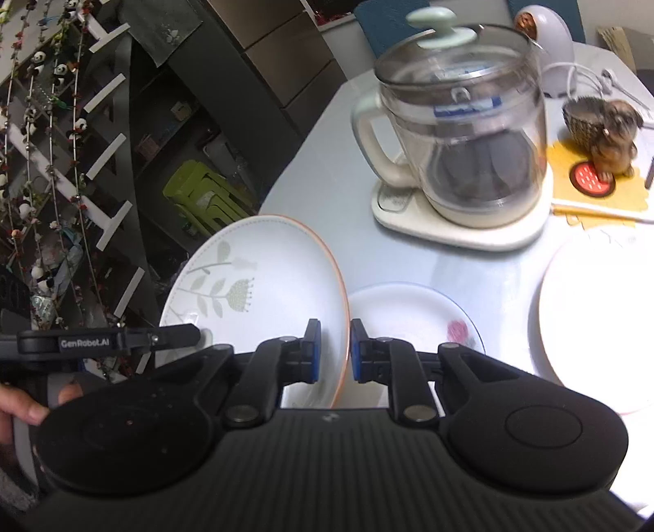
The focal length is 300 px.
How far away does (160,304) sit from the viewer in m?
1.869

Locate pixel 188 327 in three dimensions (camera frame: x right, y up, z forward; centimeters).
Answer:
(-10.7, -5.8, 20.5)

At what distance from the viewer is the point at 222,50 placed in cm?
109.4

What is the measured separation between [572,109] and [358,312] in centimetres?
39.7

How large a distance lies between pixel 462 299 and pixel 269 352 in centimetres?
26.4

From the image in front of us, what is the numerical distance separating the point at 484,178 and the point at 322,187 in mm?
343

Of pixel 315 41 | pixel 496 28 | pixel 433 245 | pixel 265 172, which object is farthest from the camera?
pixel 265 172

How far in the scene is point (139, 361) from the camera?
113.4 centimetres

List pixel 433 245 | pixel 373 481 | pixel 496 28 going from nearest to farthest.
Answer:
1. pixel 373 481
2. pixel 496 28
3. pixel 433 245

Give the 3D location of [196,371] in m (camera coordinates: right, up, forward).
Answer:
(-0.039, -0.035, 0.077)

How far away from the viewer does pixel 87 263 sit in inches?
37.55

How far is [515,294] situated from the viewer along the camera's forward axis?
269 millimetres

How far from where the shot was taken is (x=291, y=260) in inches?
7.50

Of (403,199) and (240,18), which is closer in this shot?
(403,199)

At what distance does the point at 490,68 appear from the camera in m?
0.170

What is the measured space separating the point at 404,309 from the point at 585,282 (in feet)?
0.662

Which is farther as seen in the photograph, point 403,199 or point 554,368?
point 403,199

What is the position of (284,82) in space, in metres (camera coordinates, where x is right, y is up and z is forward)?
(-0.221, 0.787, 1.268)

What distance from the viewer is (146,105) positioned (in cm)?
173.0

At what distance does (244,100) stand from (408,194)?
1.298 metres

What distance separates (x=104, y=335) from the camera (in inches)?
5.62

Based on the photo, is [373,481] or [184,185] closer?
[373,481]
